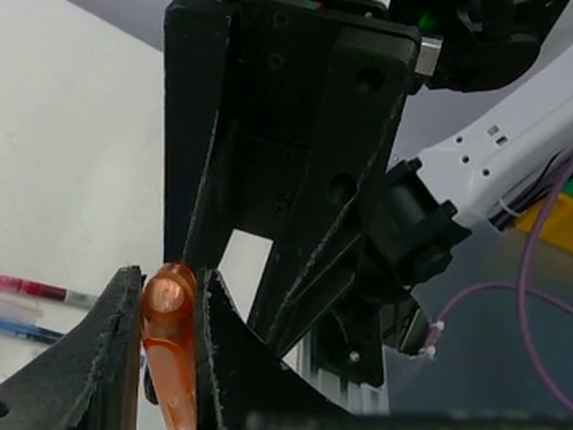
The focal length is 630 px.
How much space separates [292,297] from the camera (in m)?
0.194

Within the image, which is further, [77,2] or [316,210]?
[77,2]

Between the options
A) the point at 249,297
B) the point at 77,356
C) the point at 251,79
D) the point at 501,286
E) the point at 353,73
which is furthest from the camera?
the point at 501,286

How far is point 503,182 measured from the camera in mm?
497

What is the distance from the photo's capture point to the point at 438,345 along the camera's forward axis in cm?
66.2

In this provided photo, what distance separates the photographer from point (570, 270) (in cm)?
93.5

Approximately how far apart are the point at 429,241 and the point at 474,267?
314mm

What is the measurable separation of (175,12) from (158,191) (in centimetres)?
40.7

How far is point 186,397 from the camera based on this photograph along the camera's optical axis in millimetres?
165

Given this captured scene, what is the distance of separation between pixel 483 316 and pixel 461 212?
27.5 cm

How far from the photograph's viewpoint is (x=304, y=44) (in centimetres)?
18.3

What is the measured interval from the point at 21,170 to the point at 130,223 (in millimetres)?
102

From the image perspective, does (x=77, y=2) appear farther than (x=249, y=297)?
Yes

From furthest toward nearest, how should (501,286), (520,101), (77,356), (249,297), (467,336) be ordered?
(501,286), (467,336), (249,297), (520,101), (77,356)

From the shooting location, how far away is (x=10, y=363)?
1.304ft

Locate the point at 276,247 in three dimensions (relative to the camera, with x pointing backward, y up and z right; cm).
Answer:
(-19.0, -1.0, -0.3)

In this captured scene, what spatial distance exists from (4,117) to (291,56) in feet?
1.383

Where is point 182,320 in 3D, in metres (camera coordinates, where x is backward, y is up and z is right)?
(-0.138, -0.023, -0.023)

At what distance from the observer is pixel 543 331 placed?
78.9 cm

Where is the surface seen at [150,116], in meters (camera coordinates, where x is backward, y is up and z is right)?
(-0.641, 0.103, -0.143)

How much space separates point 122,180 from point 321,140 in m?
0.408

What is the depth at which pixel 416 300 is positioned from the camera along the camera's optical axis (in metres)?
0.686
